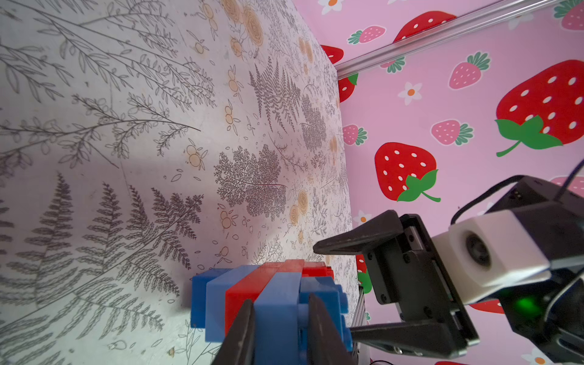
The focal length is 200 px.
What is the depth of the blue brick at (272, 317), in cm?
7.4
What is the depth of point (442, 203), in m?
0.60
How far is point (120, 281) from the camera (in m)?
0.12
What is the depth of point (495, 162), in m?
0.54
